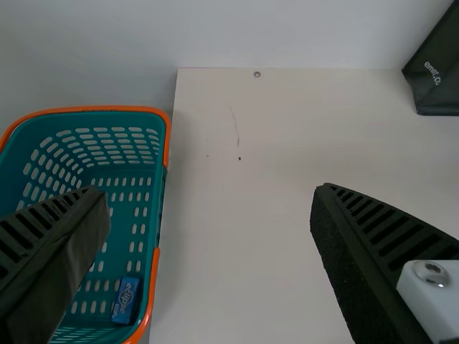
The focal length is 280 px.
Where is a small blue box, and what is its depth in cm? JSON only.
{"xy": [126, 295], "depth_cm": 50.4}
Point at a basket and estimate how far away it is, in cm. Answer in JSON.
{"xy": [58, 150], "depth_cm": 54.4}
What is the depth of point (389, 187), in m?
0.475
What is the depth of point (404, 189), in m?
0.473
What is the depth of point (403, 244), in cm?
7.8
